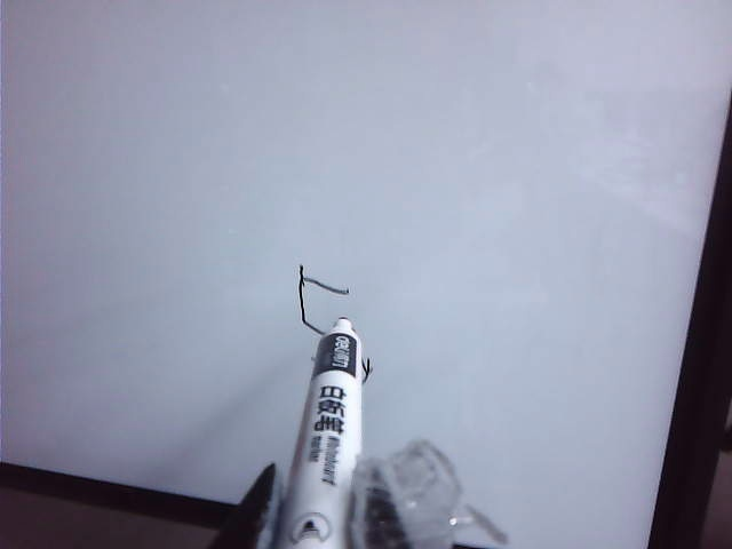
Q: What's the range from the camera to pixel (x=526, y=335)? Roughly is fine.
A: It's 19 inches away.
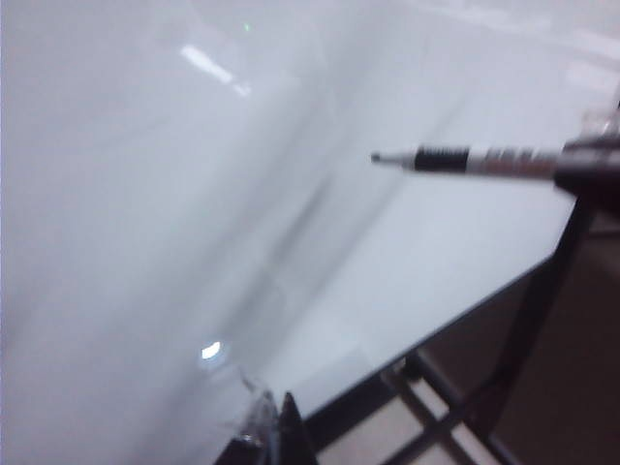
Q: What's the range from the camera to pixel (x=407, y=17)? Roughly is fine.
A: It's 10 inches away.
